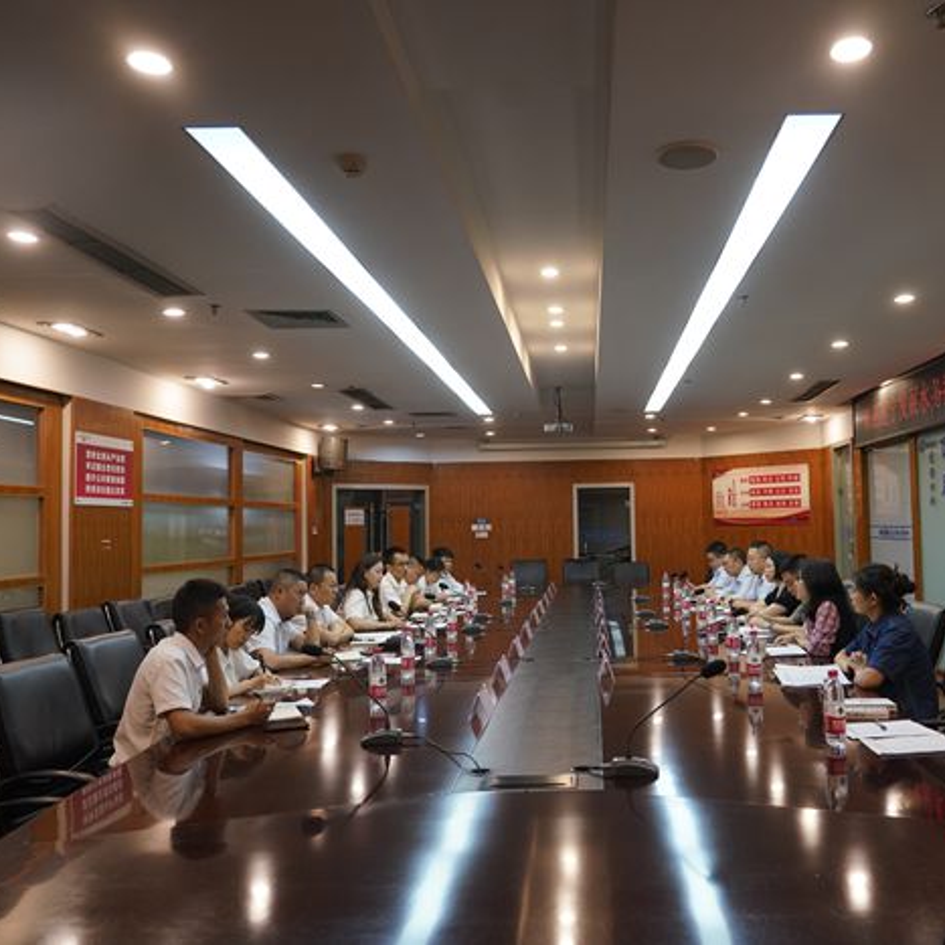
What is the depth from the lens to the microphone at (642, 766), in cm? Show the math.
Edges: (589, 775), (728, 662)
Real span parallel to the image plane ~ 49.1 cm
Span in pixels = sqrt((728 - 589)**2 + (775 - 662)**2) = 179 px
Focal length ~ 940 px
Distance = focal length * real span / span in pixels = 940 * 49.1 / 179 = 257.8 cm
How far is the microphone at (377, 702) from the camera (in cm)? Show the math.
Edges: (357, 655), (388, 753)
Real span parallel to the image plane ~ 32.9 cm
Span in pixels = sqrt((388 - 357)**2 + (753 - 655)**2) = 103 px
Distance = focal length * real span / span in pixels = 940 * 32.9 / 103 = 300.3 cm
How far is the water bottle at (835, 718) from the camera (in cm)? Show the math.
Edges: (833, 666), (834, 759)
Real span parallel to the image plane ~ 28.5 cm
Span in pixels = sqrt((834 - 833)**2 + (759 - 666)**2) = 93 px
Distance = focal length * real span / span in pixels = 940 * 28.5 / 93 = 288.1 cm
